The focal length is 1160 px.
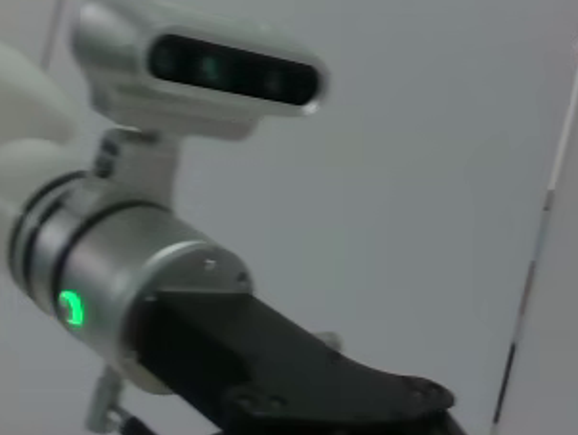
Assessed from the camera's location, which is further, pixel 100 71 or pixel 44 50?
pixel 44 50

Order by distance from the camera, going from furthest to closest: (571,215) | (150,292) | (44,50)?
(571,215) > (44,50) > (150,292)

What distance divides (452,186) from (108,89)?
1.984 feet

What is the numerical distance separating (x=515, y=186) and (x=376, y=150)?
13.0 centimetres

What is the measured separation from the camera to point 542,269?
3.261 ft

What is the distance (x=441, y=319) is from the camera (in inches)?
38.03

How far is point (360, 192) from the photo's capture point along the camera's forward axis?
3.062 ft

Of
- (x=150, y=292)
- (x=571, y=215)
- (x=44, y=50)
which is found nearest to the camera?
(x=150, y=292)

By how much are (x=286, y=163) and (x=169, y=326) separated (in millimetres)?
564

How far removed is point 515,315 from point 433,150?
164 millimetres

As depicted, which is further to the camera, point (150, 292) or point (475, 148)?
point (475, 148)

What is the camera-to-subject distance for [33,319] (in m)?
0.873

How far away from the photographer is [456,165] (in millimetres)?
953

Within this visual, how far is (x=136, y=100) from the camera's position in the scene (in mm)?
383

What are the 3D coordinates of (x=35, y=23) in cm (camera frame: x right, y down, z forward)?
(-18.3, -14.0, 84.7)

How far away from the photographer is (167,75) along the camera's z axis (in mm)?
372

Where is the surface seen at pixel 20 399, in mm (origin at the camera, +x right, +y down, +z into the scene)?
(-199, 135, 877)

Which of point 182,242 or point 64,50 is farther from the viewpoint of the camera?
point 64,50

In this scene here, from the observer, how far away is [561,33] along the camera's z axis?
3.164 ft

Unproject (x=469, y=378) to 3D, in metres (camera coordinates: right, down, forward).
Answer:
(0.154, 0.137, 0.980)

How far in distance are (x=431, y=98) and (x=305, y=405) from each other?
2.166 feet

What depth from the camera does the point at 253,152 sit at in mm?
905

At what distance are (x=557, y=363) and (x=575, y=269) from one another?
79 millimetres
